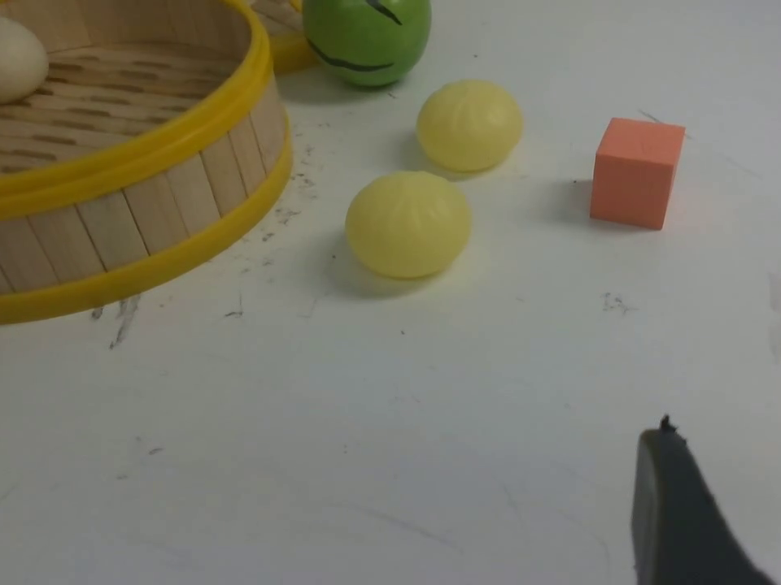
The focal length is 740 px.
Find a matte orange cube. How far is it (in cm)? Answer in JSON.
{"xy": [639, 149], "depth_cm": 32.7}
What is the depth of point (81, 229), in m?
0.30
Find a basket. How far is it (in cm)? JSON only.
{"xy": [93, 184], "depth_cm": 28.7}
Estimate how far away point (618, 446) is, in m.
0.26
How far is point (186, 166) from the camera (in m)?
0.31
